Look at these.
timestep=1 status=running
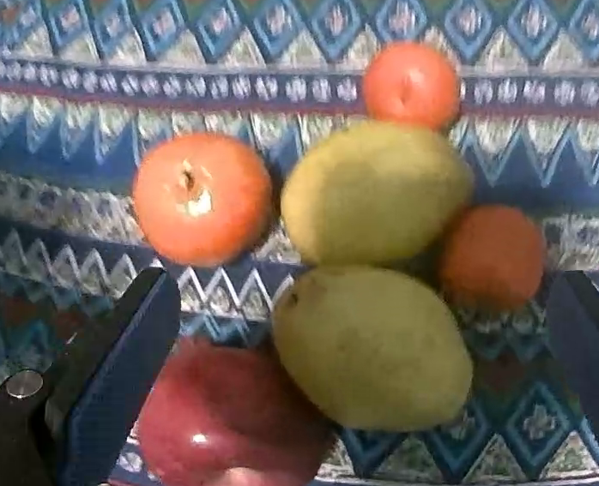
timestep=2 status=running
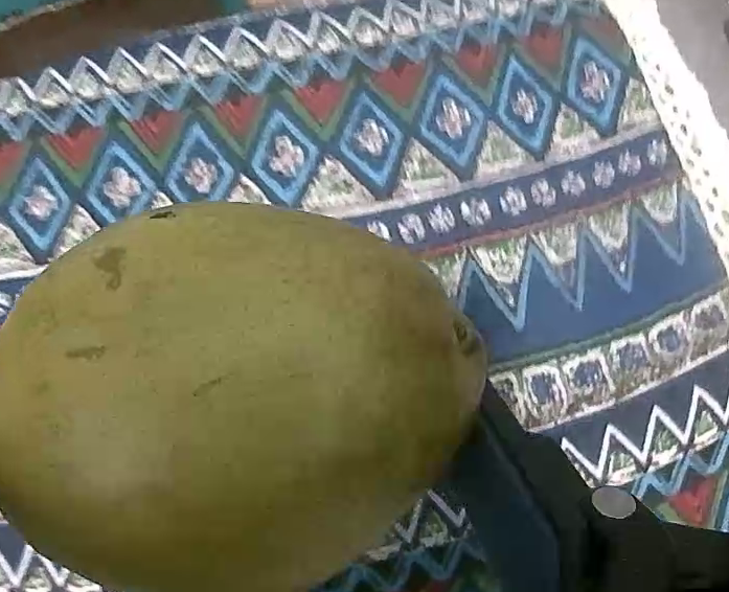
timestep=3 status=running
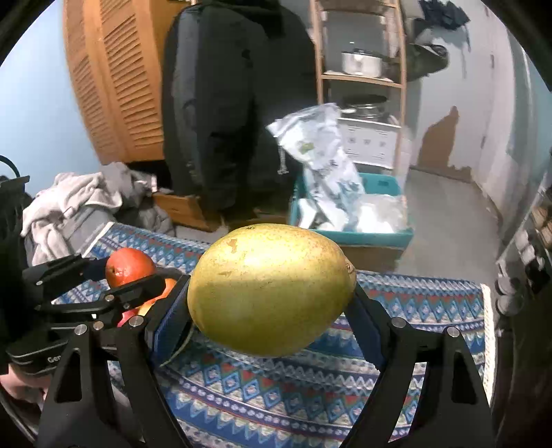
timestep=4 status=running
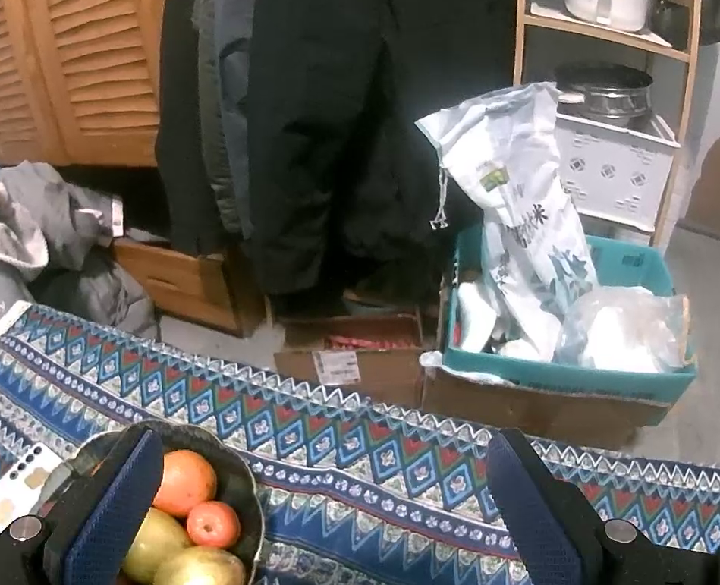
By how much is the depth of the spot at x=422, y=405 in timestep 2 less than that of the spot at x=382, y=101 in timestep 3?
21.0 in

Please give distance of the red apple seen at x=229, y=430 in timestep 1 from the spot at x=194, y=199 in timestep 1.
3.7 in

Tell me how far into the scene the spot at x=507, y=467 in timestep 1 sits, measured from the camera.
8.1 in

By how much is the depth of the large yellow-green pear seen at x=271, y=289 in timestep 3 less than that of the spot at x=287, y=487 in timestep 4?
12.9 in

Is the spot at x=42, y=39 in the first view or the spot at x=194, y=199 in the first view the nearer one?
the spot at x=194, y=199 in the first view

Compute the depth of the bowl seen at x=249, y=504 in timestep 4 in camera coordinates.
14.0 in

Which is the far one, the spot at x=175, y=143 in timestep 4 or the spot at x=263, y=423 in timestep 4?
the spot at x=175, y=143 in timestep 4

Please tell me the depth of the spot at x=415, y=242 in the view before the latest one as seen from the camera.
34.2 in

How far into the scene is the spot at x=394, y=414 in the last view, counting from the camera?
17.2 in

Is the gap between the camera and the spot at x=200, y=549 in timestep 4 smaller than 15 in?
yes

